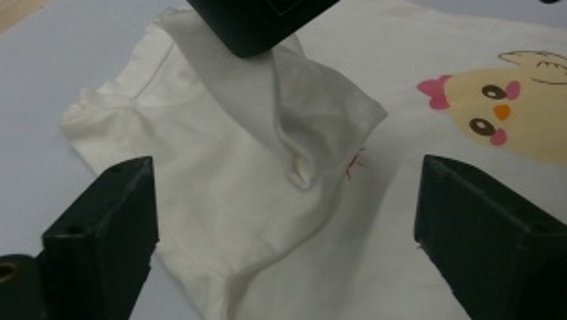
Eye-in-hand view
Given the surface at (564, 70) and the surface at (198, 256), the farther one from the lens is the surface at (564, 70).
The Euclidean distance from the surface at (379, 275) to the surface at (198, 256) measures 0.083 meters.
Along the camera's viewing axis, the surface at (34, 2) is 0.393 meters out.
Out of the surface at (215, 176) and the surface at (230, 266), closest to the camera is the surface at (230, 266).
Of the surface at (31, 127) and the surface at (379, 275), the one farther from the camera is the surface at (31, 127).
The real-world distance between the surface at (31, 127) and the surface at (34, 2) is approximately 0.211 meters.
